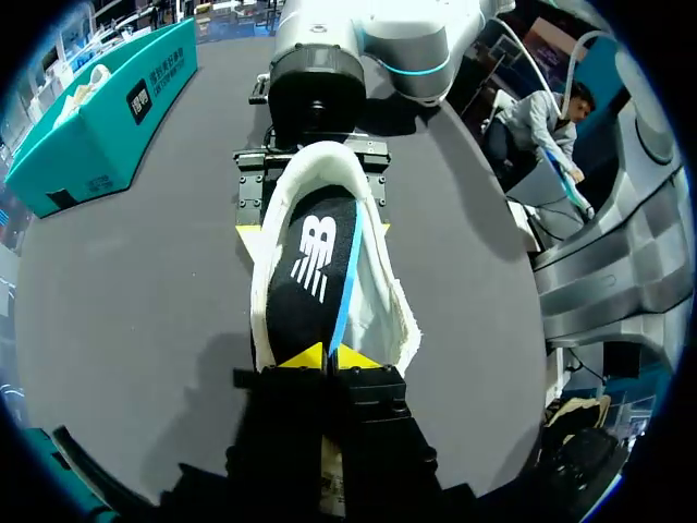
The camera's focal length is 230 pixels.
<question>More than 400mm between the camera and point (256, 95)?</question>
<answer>No.</answer>
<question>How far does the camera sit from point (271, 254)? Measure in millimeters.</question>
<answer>124mm.</answer>
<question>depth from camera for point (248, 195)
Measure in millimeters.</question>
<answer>169mm.</answer>
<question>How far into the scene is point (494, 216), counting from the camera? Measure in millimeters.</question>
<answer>315mm.</answer>
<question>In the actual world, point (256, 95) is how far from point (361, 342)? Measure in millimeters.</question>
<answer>238mm.</answer>
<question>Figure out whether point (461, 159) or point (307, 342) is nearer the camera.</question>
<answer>Point (307, 342).</answer>
